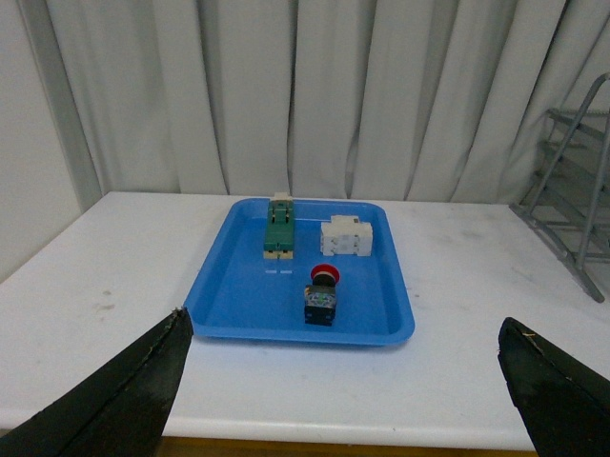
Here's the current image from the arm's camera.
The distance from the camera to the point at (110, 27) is 57.2 cm.
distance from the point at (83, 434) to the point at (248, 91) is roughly 61.7 cm
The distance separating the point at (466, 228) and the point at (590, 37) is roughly 32.8 cm.
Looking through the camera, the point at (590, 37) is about 55.3 cm away.
